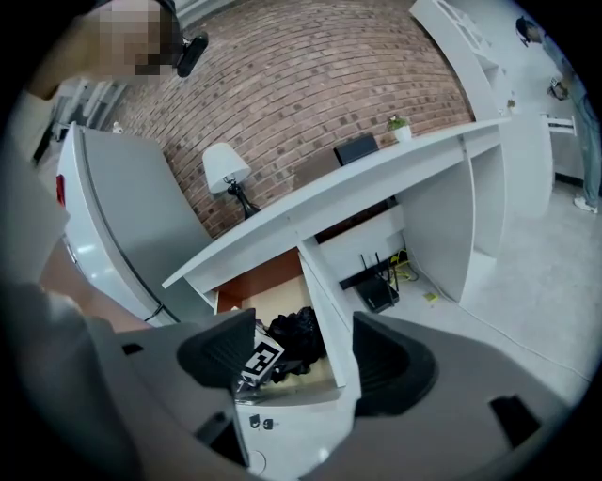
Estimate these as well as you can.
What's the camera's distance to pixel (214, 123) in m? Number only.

0.585

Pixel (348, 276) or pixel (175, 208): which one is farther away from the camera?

pixel (348, 276)

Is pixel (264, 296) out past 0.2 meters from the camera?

yes

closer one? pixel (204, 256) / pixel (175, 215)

pixel (204, 256)

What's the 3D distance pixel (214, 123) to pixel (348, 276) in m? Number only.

1.222

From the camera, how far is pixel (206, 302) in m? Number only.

0.520

